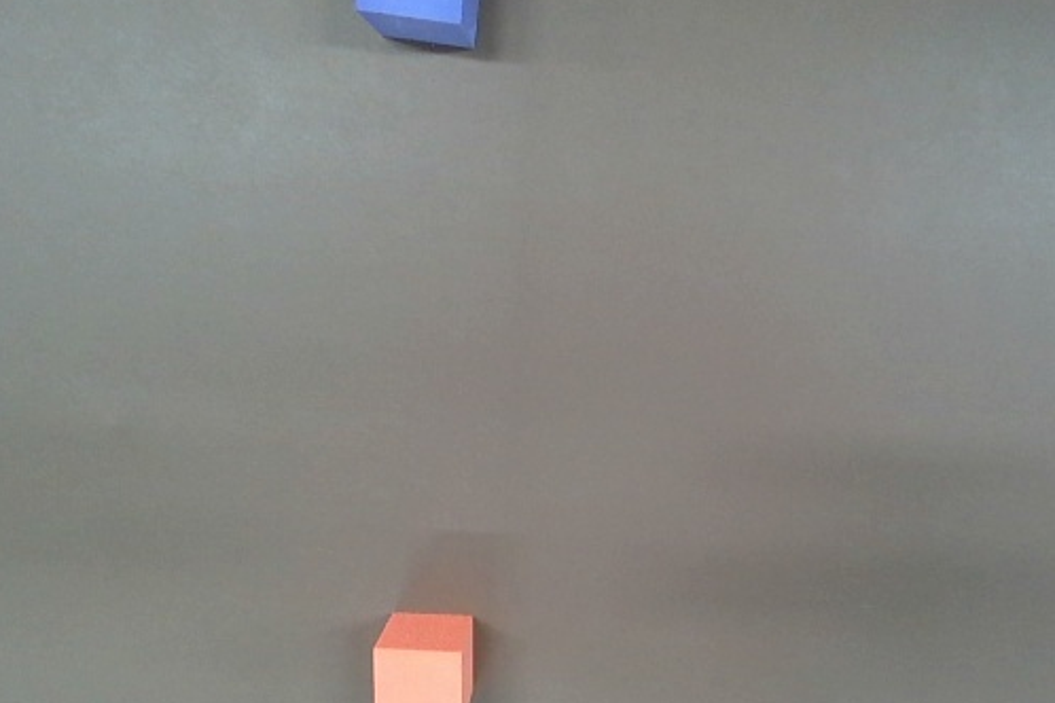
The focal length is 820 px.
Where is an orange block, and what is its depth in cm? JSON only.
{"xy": [426, 651], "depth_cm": 56.4}
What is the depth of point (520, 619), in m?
0.615
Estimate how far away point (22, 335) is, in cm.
55.8
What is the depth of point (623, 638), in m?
0.620
